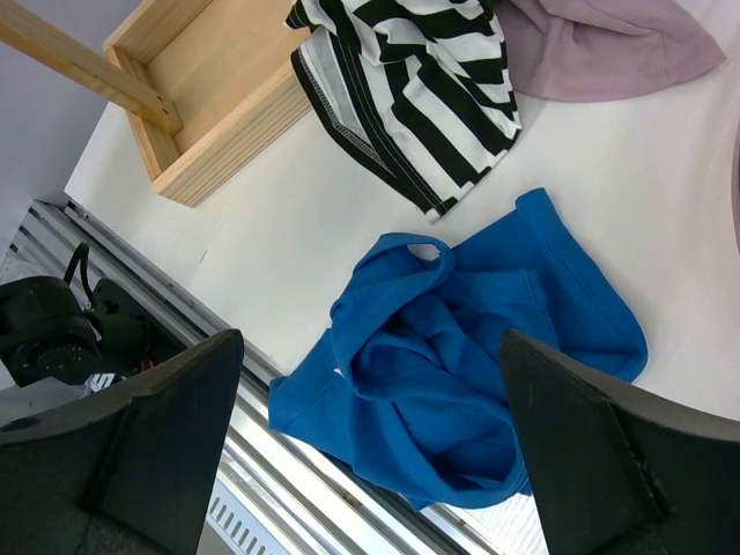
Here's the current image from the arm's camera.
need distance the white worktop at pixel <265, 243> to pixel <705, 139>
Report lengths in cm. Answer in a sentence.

The real-world distance between the white worktop at pixel <265, 243> and pixel <705, 139> is approximately 38.0 centimetres.

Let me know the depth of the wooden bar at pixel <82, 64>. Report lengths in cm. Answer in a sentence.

Measured from the camera, the wooden bar at pixel <82, 64> is 41.9 centimetres away.

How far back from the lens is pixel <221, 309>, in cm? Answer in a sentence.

As far as I can tell, pixel <221, 309> is 46.9 centimetres from the camera.

